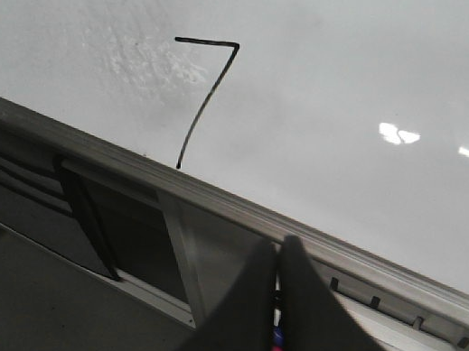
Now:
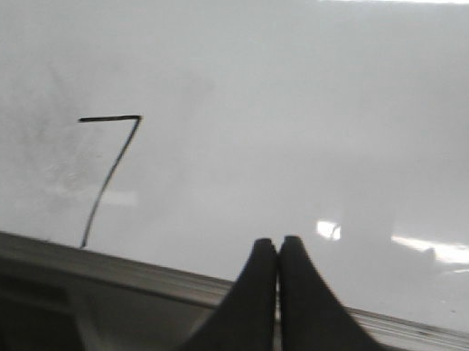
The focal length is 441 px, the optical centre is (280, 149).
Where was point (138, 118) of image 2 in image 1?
[236, 46]
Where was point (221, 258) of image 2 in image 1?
[312, 202]
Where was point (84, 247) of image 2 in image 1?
[179, 169]
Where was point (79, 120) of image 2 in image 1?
[175, 39]
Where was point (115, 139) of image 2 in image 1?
[212, 65]
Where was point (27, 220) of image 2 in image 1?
[125, 133]
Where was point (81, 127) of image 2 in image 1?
[177, 47]
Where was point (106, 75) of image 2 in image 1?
out of view
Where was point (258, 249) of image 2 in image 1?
on the gripper
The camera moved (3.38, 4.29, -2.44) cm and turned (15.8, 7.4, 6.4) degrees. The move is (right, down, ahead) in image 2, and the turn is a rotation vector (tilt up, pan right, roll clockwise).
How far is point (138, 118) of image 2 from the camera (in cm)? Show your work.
Match in image 1: (236, 46)
Lens distortion: small
Corrected for the turn = (236, 46) rotated by (-15.8, -7.4, -6.4) degrees = (174, 177)
Shift in y = 177 − 118 = 59 px
Pixels from centre = 177 − 149 = 28 px
Depth = (focal length × move down − pixels from centre × move ahead) ÷ shift = (441 × 4.29 − 28 × (-2.44)) ÷ 59 = (1891.89 − (-68.32)) ÷ 59 = 1960.21 ÷ 59 = 33.2 cm
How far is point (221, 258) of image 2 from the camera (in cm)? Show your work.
Match in image 1: (312, 202)
Lens distortion: small
Corrected for the turn = (312, 202) rotated by (-15.8, -7.4, -6.4) degrees = (268, 332)
Shift in y = 332 − 258 = 74 px
Pixels from centre = 332 − 149 = 183 px
Depth = (focal length × move down − pixels from centre × move ahead) ÷ shift = (441 × 4.29 − 183 × (-2.44)) ÷ 74 = (1891.89 − (-446.52)) ÷ 74 = 2338.41 ÷ 74 = 31.6 cm
